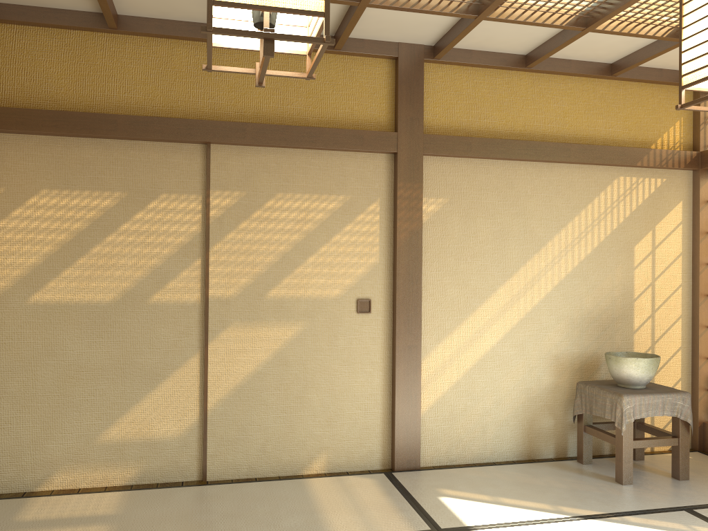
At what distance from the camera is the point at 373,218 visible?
14.2 feet

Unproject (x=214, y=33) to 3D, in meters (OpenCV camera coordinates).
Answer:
(-0.25, -0.41, 1.09)

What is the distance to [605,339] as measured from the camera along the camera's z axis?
186 inches

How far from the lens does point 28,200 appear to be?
151 inches

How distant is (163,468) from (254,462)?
589 millimetres

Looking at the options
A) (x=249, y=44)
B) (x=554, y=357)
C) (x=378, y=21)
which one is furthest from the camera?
(x=554, y=357)

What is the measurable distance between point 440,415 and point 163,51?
3128 mm

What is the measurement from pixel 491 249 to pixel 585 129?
3.99 ft

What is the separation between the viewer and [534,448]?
4591 mm

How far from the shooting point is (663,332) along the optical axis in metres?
4.86

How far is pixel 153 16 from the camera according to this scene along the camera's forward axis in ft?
12.8

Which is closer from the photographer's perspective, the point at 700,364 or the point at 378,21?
the point at 378,21

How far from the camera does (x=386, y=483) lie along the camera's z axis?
158 inches

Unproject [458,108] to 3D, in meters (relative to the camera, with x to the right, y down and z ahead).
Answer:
(0.76, -1.15, 4.46)

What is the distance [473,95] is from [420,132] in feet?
1.77

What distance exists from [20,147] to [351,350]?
2.49 metres

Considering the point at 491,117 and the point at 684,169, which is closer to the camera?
the point at 491,117

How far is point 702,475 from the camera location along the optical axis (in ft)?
13.9

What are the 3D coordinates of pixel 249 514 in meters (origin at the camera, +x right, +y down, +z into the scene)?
(-0.59, 1.41, 3.48)

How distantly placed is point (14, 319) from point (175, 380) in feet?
3.45

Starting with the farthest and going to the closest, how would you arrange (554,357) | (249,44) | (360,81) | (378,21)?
(554,357) > (360,81) > (378,21) > (249,44)

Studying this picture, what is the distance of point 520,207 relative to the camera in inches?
180

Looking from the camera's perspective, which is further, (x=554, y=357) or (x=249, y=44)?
(x=554, y=357)
